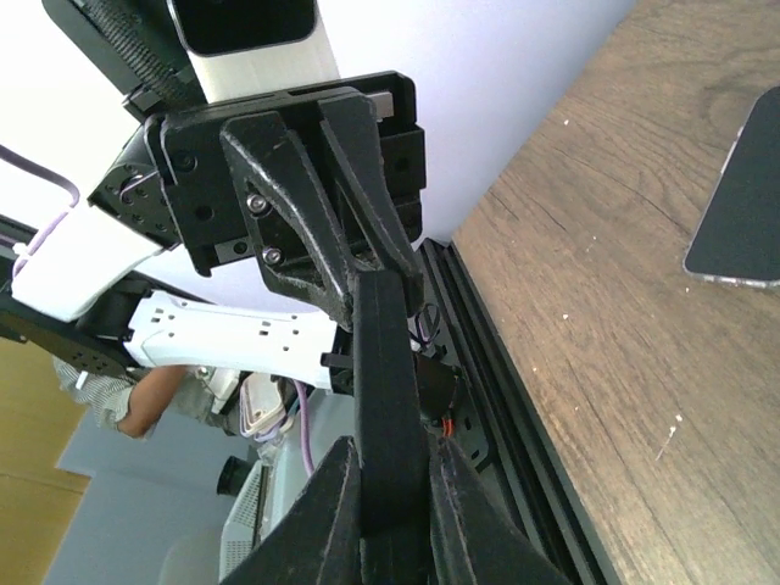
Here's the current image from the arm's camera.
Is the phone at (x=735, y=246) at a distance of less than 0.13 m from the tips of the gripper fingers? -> no
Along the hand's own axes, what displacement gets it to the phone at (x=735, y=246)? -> right: 0.224 m; down: 0.032 m; forward: 0.224 m
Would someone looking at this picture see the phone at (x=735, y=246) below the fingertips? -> no
